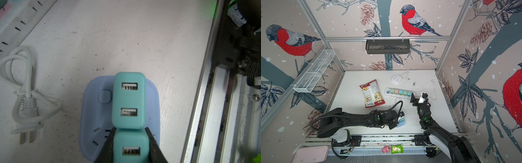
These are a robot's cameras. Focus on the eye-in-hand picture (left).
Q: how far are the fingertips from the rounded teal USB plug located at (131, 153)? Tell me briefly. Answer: Looks like 2.9 cm.
